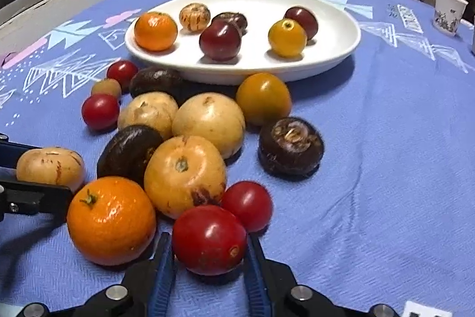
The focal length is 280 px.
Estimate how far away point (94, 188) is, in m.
0.125
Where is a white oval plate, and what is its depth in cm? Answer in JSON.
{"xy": [337, 37], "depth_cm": 25.2}
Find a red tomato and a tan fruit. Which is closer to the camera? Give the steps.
Red tomato: pixel (208, 237), depth ≈ 10.4 cm
Tan fruit: pixel (185, 174), depth ≈ 13.4 cm
Comparison: 10.4 < 13.4
Answer: red tomato
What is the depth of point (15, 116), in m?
0.259
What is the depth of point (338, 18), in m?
0.265
